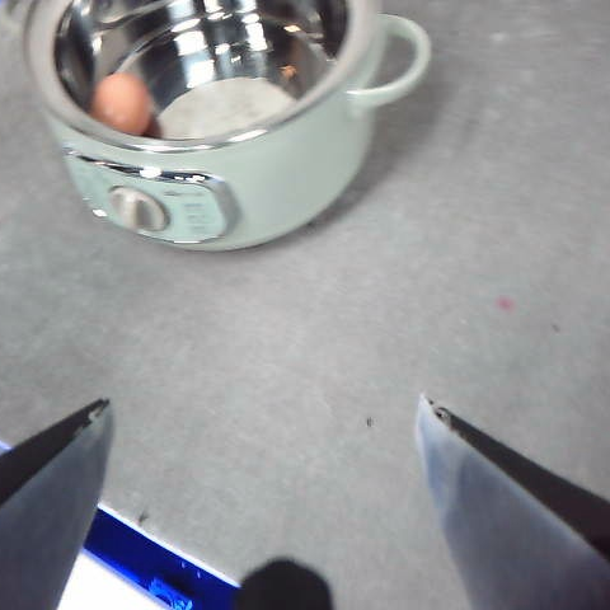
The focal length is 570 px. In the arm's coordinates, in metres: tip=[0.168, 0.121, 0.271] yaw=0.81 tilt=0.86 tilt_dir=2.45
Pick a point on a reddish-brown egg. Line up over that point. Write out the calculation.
Reddish-brown egg: pixel (122, 103)
Spot straight below the gripper: (303, 533)
Gap right in the image ≈ -0.125 m
Gap up in the image ≈ 0.281 m
Image right, in the arm's axes = (cos(yaw), sin(yaw)) = (cos(0.81), sin(0.81)) = (0.689, 0.724)
Image up, in the arm's axes = (-sin(yaw), cos(yaw)) = (-0.724, 0.689)
Move = gap right * image right + gap up * image up = -0.125 * (0.689, 0.724) + 0.281 * (-0.724, 0.689) = (-0.290, 0.103) m
Goal = tip + move = (0.168, 0.121) + (-0.290, 0.103) = (-0.122, 0.224) m
Length of the move = sqrt((-0.290)^2 + 0.103^2) = 0.308 m
Lined up before moving (within 0.02 m)? 0.308 >= 0.02, so no
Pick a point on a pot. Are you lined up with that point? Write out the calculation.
Pot: pixel (216, 115)
Spot straight below the gripper: (303, 533)
Gap right in the image ≈ -0.066 m
Gap up in the image ≈ 0.316 m
Image right, in the arm's axes = (cos(yaw), sin(yaw)) = (cos(0.81), sin(0.81)) = (0.689, 0.724)
Image up, in the arm's axes = (-sin(yaw), cos(yaw)) = (-0.724, 0.689)
Move = gap right * image right + gap up * image up = -0.066 * (0.689, 0.724) + 0.316 * (-0.724, 0.689) = (-0.274, 0.170) m
Goal = tip + move = (0.168, 0.121) + (-0.274, 0.170) = (-0.106, 0.291) m
Length of the move = sqrt((-0.274)^2 + 0.170^2) = 0.322 m
Lined up (within 0.02 m)? 0.322 >= 0.02, so no
